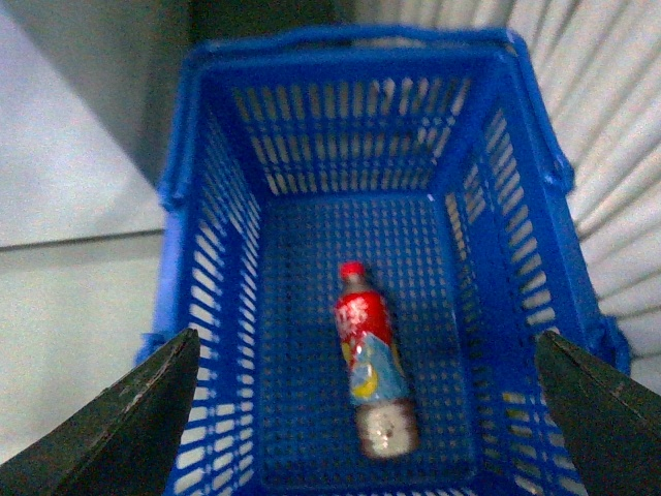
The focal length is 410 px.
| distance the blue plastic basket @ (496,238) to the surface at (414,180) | 19.0cm |
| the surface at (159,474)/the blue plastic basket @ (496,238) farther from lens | the blue plastic basket @ (496,238) |
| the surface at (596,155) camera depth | 30.1cm |
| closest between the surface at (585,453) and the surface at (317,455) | the surface at (585,453) |
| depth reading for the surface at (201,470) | 36.7cm |
